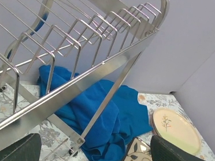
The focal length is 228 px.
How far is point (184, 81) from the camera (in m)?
1.01
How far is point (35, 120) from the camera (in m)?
0.15
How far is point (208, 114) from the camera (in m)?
0.93
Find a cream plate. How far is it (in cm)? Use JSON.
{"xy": [174, 130], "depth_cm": 81.6}
